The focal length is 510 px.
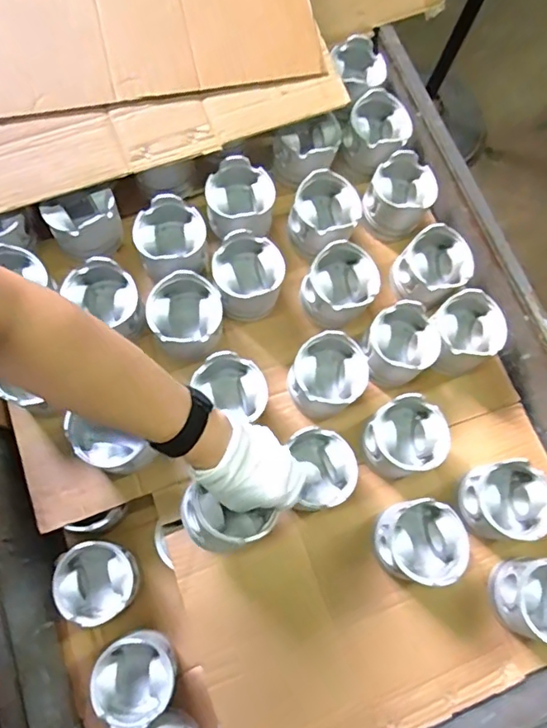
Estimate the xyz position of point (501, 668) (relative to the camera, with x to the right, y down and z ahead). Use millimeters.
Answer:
(272, 364, 613)

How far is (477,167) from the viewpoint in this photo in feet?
4.981

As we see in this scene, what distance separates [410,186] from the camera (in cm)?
75.4

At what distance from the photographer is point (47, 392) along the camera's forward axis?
0.354m

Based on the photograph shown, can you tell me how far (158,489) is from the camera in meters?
0.638

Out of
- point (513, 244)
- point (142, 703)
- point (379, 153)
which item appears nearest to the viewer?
point (142, 703)

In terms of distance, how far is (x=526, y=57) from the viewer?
5.236 feet

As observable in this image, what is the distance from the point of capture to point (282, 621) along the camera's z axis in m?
0.622

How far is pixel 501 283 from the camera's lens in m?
0.709

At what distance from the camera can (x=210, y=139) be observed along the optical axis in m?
0.677

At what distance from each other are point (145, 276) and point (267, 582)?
445mm

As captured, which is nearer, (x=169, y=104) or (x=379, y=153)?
(x=169, y=104)

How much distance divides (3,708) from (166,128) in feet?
2.194

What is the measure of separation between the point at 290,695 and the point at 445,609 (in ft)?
0.694

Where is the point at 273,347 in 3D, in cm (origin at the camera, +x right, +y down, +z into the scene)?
(-0.1, -2.3, 71.9)

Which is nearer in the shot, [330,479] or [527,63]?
[330,479]

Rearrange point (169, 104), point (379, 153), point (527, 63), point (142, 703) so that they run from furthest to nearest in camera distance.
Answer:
point (527, 63), point (379, 153), point (169, 104), point (142, 703)

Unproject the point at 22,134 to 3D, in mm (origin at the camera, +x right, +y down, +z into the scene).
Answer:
(-315, -288, 645)

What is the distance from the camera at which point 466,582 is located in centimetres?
64.4

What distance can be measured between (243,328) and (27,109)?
0.385 meters

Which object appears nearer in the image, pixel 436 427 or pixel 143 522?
pixel 436 427

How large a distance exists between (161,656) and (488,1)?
6.392 ft

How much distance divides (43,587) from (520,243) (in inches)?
55.36
